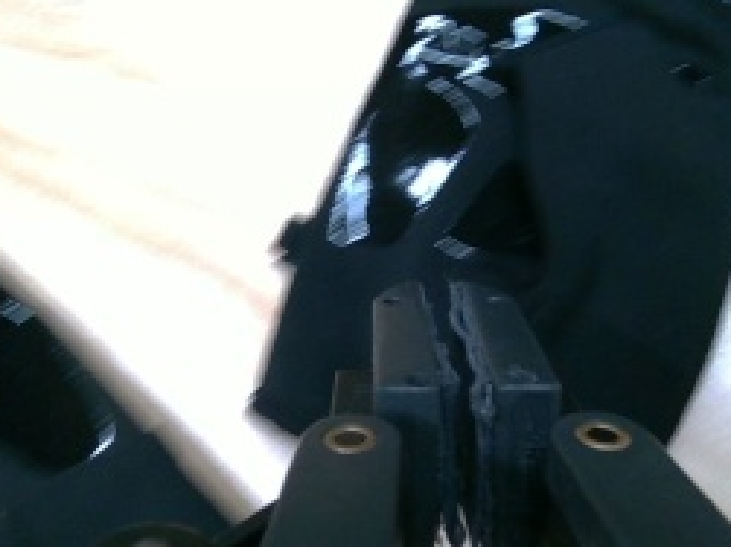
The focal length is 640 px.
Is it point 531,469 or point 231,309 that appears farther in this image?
point 231,309

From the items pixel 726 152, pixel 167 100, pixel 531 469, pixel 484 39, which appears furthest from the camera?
pixel 167 100

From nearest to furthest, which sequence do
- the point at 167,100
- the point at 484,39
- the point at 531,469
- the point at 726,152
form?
the point at 531,469, the point at 726,152, the point at 484,39, the point at 167,100

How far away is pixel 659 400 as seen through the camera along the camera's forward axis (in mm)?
130

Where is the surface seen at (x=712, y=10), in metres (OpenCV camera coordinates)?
(0.089, -0.067, 0.160)

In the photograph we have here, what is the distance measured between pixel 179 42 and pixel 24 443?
0.123 metres

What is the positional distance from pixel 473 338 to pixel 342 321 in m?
0.077

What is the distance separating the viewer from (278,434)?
15.5 cm

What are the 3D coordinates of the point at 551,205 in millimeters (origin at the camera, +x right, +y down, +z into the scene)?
(44, -16, 148)

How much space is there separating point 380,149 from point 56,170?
0.099m

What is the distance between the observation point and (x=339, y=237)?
0.165m

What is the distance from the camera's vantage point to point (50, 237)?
0.186 meters

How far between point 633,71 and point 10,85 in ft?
0.615

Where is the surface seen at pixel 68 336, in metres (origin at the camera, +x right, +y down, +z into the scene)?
(-0.081, 0.017, 0.175)

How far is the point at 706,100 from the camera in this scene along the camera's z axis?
0.497 feet

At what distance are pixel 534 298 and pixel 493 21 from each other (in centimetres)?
7.9

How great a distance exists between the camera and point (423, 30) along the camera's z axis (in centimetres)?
17.6

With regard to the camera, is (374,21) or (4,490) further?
(374,21)

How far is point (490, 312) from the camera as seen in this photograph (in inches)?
3.55

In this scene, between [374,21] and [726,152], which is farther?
[374,21]

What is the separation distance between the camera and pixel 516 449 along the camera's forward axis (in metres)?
0.073

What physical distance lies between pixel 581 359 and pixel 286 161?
0.094m

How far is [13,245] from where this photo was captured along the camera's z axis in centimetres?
18.8
